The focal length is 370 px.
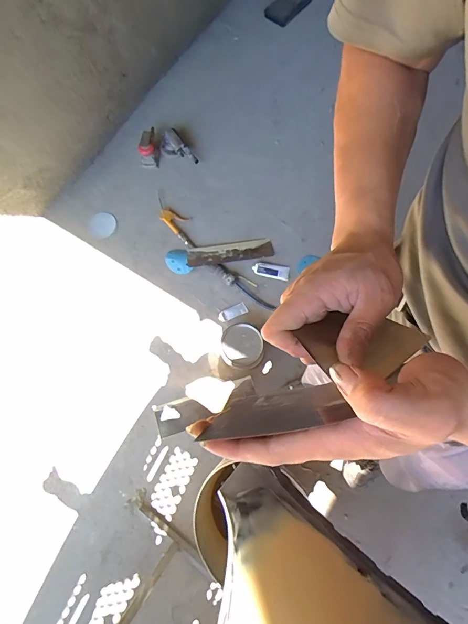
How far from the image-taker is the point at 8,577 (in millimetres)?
1108

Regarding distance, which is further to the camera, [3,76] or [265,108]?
[265,108]

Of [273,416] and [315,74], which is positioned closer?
[273,416]

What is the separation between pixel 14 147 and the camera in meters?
1.166

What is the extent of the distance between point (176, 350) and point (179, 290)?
0.235 m

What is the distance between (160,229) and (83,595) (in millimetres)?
1240

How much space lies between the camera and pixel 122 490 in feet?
3.901

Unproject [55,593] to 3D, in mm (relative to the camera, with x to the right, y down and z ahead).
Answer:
(-544, 856, 1115)

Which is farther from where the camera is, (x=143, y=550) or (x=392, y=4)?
(x=143, y=550)

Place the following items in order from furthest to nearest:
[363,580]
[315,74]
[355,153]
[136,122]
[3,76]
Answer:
1. [315,74]
2. [136,122]
3. [3,76]
4. [363,580]
5. [355,153]

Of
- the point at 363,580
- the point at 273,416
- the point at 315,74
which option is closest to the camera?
the point at 273,416

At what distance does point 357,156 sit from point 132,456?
1167 millimetres

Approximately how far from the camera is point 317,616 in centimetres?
53.8

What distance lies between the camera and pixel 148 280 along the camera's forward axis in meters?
1.404

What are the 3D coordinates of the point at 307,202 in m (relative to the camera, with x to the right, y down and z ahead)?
(0.291, -0.434, 1.446)

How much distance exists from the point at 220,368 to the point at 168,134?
95.9cm

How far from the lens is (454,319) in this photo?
0.994 ft

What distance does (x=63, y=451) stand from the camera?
3.947 feet

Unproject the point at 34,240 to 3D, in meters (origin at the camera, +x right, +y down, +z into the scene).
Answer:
(-0.716, -0.256, 1.318)

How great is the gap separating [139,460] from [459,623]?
40.90 inches

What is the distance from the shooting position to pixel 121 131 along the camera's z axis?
59.76 inches

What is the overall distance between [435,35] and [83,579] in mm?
1464

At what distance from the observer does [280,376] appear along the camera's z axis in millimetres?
1261
